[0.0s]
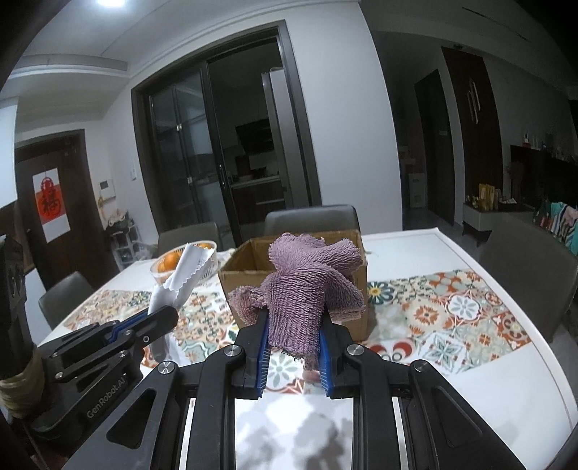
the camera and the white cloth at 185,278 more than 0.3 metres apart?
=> nope
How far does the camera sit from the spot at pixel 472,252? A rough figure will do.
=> 1.73 metres
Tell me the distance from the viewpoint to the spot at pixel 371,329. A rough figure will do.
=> 0.37 metres
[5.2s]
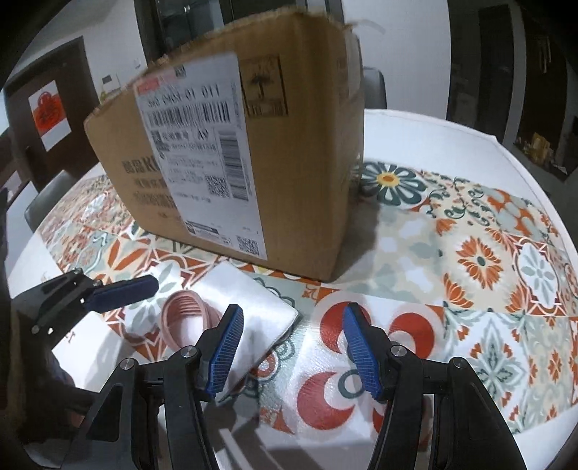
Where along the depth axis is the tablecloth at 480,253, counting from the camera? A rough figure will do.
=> 0.15 metres
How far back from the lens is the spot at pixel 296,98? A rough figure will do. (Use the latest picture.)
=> 0.06 metres
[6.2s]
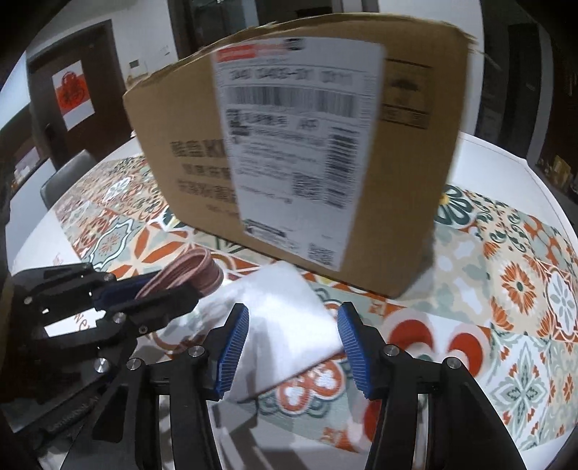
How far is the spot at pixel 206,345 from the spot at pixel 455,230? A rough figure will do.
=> 0.22 metres
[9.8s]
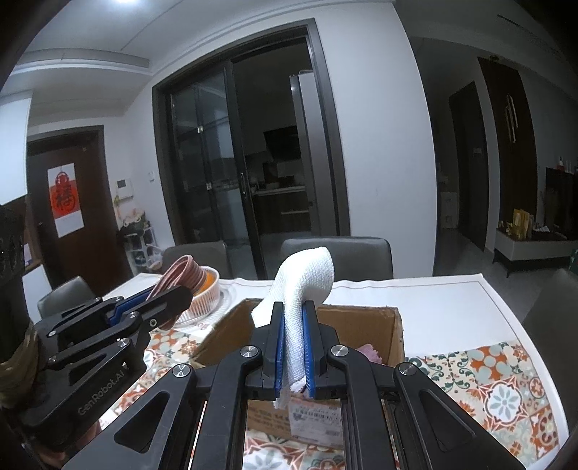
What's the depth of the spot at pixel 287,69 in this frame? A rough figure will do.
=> 1.96 metres
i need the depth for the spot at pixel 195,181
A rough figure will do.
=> 1.75 metres
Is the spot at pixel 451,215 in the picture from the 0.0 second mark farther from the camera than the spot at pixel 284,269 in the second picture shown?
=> yep
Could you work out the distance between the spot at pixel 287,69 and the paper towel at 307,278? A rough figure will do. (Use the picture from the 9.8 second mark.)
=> 2.79 metres
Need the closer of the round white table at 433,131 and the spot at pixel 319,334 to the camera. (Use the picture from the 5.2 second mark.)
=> the spot at pixel 319,334
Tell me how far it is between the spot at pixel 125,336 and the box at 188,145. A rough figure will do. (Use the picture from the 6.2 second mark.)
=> 0.12 metres
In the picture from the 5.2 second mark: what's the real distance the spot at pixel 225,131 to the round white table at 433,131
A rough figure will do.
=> 0.44 metres
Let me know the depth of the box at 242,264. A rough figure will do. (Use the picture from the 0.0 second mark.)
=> 0.43 metres
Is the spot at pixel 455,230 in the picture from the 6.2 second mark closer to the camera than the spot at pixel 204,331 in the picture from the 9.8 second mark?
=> yep
